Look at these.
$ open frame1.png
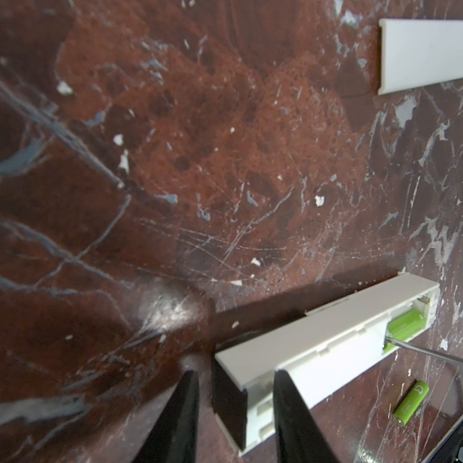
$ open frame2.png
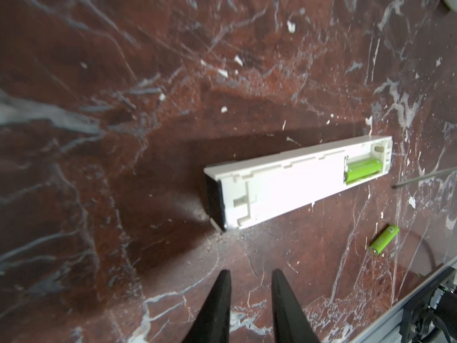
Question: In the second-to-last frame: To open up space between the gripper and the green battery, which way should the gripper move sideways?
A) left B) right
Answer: A

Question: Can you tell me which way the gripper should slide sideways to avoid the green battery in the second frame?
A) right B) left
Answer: B

